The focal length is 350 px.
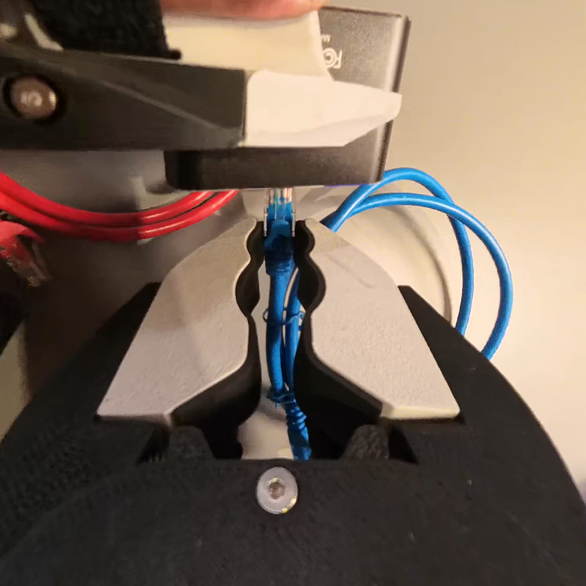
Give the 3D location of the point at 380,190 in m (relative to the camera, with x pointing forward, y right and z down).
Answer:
(0.202, 0.051, -0.062)

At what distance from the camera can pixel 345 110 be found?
8.4 cm

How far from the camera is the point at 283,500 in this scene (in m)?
0.056

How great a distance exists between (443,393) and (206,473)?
45 mm

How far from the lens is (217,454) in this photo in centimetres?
18.5

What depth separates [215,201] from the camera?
164mm

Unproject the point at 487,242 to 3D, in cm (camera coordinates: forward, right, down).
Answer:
(18.7, 10.2, -2.9)

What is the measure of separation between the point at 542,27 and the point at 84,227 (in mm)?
325

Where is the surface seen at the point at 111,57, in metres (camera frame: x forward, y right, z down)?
(0.058, -0.033, -0.043)

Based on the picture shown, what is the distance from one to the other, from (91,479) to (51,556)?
11 millimetres

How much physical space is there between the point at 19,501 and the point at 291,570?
0.135 ft

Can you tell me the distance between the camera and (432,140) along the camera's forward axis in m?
0.212

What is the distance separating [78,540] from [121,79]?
0.230 feet

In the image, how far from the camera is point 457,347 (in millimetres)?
80

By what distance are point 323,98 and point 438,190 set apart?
120 millimetres

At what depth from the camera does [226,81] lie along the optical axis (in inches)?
2.57

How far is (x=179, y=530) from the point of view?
0.050 metres

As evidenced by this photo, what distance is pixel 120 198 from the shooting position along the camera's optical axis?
0.158 metres
